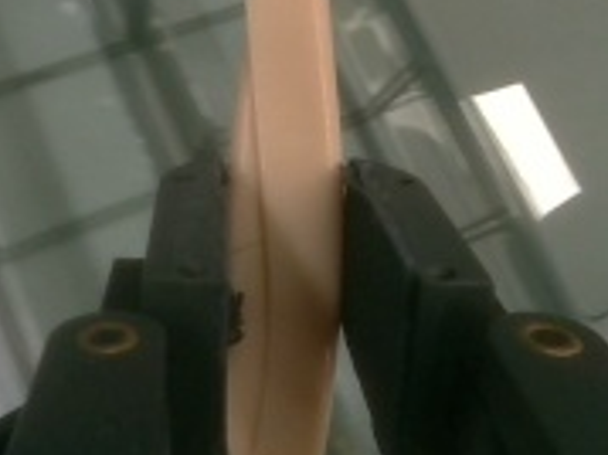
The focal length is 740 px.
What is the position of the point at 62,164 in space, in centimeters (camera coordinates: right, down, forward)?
(-7.2, -1.9, 21.4)

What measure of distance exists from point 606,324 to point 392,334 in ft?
0.661

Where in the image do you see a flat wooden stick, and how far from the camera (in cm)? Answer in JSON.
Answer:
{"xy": [290, 83], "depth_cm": 8.9}

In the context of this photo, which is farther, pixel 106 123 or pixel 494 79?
pixel 494 79

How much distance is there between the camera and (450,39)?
26.1 centimetres

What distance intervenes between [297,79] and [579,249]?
19.2 cm

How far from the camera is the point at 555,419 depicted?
59mm

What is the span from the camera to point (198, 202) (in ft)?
0.263

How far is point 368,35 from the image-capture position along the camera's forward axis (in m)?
0.233

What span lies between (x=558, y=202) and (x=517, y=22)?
0.219 feet

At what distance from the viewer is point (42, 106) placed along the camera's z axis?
0.216 meters

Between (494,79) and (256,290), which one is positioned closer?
(256,290)

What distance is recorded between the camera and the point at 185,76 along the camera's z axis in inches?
9.05

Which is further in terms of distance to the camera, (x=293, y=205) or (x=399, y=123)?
(x=399, y=123)

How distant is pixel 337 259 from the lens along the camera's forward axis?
0.290 ft

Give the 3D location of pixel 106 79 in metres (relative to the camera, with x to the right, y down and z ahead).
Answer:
(-0.062, -0.046, 0.223)

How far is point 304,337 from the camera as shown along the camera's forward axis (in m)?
0.089
